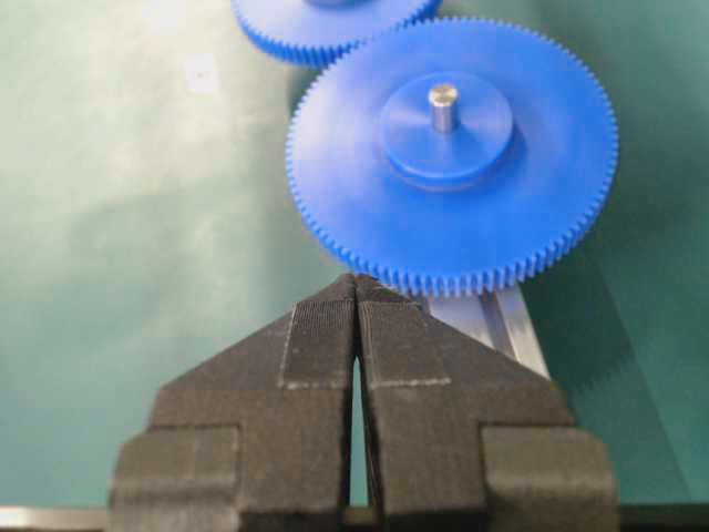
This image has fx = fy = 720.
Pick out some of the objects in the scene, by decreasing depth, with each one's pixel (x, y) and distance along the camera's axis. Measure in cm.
blue plastic gear: [315, 33], 38.2 cm
aluminum rail: [500, 319], 31.6 cm
blue plastic gear: [528, 166], 31.0 cm
metal shaft: [443, 98], 30.1 cm

